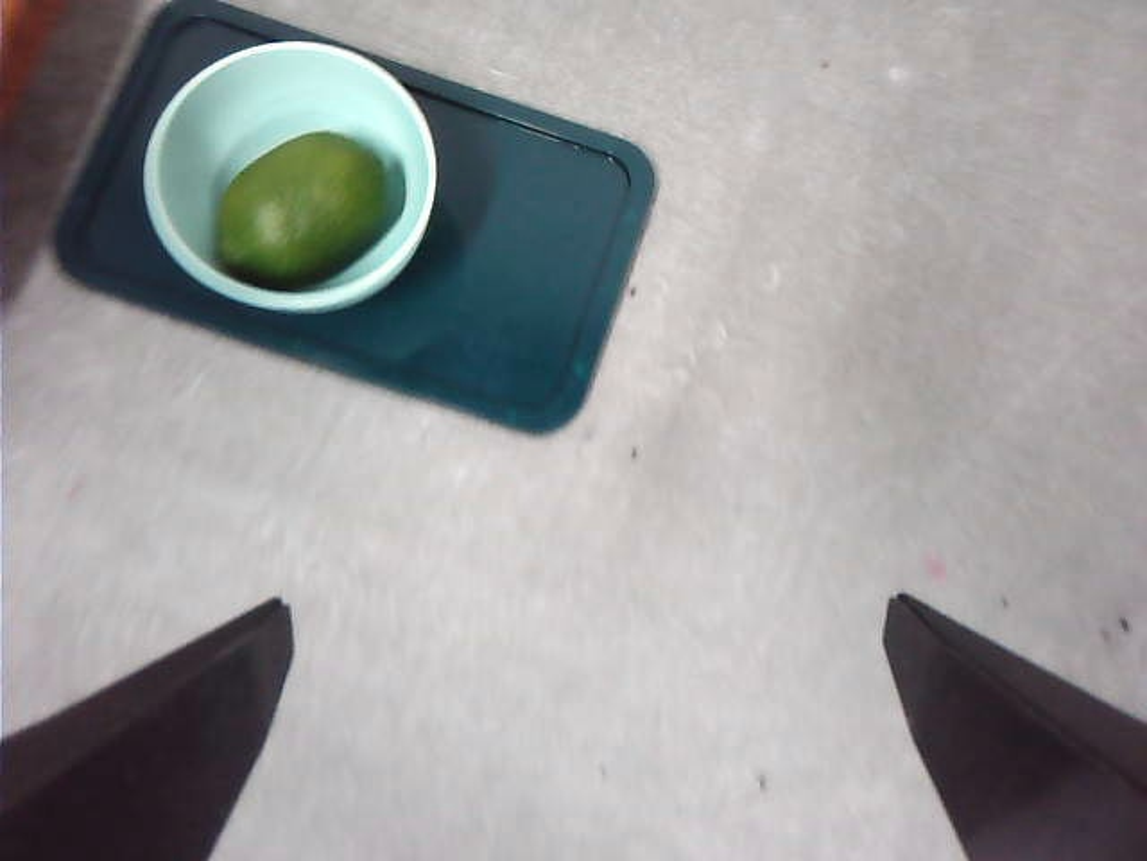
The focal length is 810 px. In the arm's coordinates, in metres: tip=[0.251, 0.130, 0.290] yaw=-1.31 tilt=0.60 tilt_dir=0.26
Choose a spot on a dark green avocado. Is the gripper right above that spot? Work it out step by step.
Dark green avocado: at (301, 205)
Going straight down, the gripper lands at: (581, 616)
Error right in the image: about -0.124 m
Error up in the image: about 0.170 m
Image right, in the arm's axes = (cos(yaw), sin(yaw)) = (cos(-1.31), sin(-1.31)) = (0.258, -0.966)
Image up, in the arm's axes = (-sin(yaw), cos(yaw)) = (0.966, 0.258)
Move = error right * image right + error up * image up = -0.124 * (0.258, -0.966) + 0.170 * (0.966, 0.258) = (0.132, 0.164) m
Goal = tip + move = (0.251, 0.130) + (0.132, 0.164) = (0.383, 0.294) m
Distance to move = sqrt(0.132^2 + 0.164^2) = 0.211 m
Lined up (within 0.02 m)? 0.211 >= 0.02, so no
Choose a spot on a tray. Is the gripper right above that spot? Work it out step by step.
Tray: at (520, 271)
Going straight down, the gripper lands at: (581, 616)
Error right in the image: about -0.035 m
Error up in the image: about 0.169 m
Image right, in the arm's axes = (cos(yaw), sin(yaw)) = (cos(-1.31), sin(-1.31)) = (0.258, -0.966)
Image up, in the arm's axes = (-sin(yaw), cos(yaw)) = (0.966, 0.258)
Move = error right * image right + error up * image up = -0.035 * (0.258, -0.966) + 0.169 * (0.966, 0.258) = (0.154, 0.077) m
Goal = tip + move = (0.251, 0.130) + (0.154, 0.077) = (0.405, 0.207) m
Distance to move = sqrt(0.154^2 + 0.077^2) = 0.172 m
Lined up (within 0.02 m)? 0.172 >= 0.02, so no
